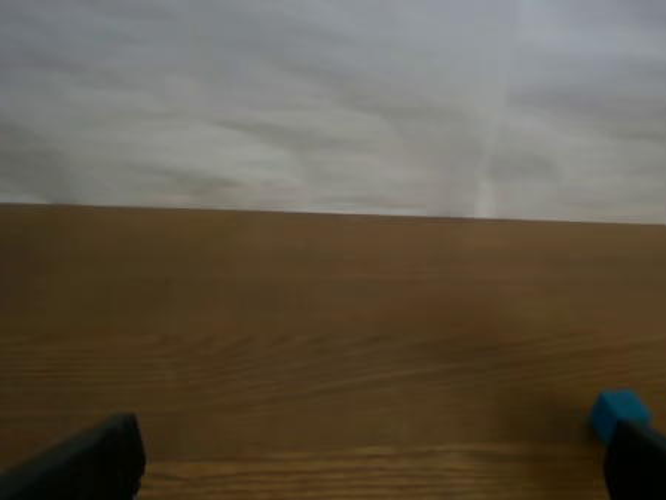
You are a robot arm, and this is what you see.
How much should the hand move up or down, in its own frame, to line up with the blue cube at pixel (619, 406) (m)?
down by 0.160m

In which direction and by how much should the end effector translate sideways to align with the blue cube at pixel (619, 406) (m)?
right by 0.161m

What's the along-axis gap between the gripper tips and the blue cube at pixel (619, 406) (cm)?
about 19.4cm

